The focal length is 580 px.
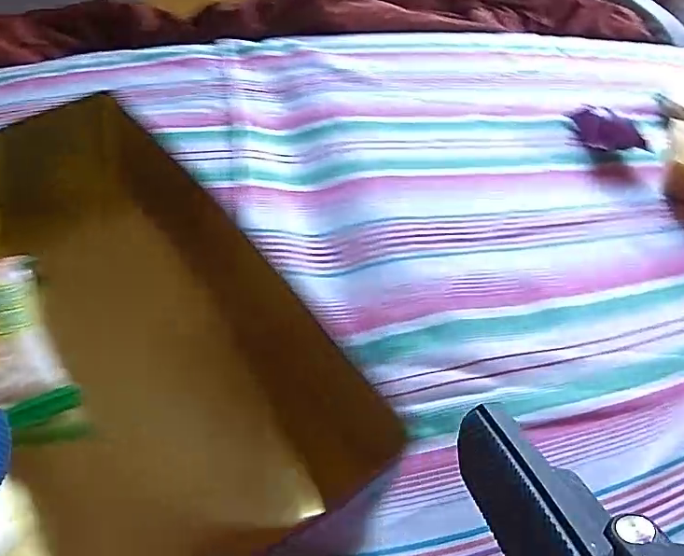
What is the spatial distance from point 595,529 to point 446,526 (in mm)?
149

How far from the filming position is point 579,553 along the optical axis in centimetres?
7.2

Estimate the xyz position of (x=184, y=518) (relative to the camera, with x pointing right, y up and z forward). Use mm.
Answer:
(-58, -96, 206)

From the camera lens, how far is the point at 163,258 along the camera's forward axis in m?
0.298

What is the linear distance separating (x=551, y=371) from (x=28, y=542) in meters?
0.246

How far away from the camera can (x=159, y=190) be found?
31.2 centimetres

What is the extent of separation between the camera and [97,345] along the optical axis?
0.840 ft

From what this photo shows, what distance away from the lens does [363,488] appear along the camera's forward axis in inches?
6.65

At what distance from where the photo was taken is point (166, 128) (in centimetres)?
37.9

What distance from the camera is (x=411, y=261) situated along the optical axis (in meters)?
0.310

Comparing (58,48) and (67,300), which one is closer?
(67,300)

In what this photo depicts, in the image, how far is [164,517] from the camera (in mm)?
205

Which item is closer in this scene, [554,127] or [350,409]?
[350,409]

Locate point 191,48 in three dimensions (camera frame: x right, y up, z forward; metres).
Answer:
(-0.129, 0.205, 0.470)

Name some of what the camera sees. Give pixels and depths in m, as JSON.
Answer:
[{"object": "gold-lined box", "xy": [237, 335], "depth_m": 0.268}, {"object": "purple cup", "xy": [606, 130], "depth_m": 0.395}, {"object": "striped bedspread", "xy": [470, 242], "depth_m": 0.325}]

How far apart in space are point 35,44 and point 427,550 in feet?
1.907

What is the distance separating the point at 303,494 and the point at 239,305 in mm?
101

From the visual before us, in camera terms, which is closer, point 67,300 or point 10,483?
point 10,483
